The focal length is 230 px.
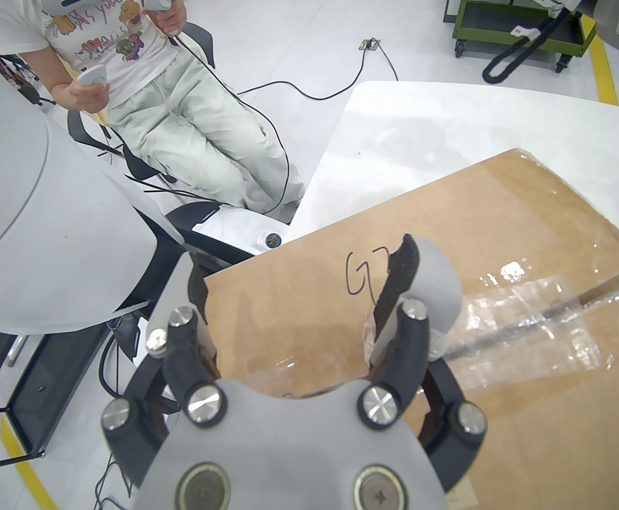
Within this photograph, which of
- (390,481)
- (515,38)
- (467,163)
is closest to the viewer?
(390,481)

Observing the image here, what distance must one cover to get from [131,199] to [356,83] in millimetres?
1450

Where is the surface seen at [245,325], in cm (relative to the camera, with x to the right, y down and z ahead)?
(-4.1, 6.0, 18.1)

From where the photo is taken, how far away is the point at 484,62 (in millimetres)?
1149

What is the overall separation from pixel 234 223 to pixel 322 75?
1264mm

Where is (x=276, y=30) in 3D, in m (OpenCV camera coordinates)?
(-0.164, -1.791, 1.749)

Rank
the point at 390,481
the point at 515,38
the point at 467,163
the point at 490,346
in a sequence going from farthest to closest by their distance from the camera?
the point at 515,38 > the point at 467,163 > the point at 490,346 > the point at 390,481

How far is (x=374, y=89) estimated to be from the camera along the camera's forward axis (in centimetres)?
45.6

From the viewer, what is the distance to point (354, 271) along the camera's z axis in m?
0.172

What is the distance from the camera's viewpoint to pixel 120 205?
26.5 centimetres

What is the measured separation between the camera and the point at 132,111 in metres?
0.687

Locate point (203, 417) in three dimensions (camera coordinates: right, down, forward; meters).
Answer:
(-0.022, 0.040, 0.053)

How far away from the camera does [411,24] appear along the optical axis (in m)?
1.389

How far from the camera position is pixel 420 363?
63 mm

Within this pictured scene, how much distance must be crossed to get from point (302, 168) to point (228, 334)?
109.2cm

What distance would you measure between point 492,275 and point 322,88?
1570 millimetres

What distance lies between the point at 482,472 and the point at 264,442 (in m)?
0.150

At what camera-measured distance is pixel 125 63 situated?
0.626 meters

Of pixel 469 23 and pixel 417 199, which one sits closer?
pixel 417 199

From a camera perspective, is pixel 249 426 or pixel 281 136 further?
pixel 281 136

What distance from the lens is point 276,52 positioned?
162.1 cm

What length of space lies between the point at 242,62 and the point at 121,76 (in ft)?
4.594

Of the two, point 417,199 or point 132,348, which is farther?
point 132,348
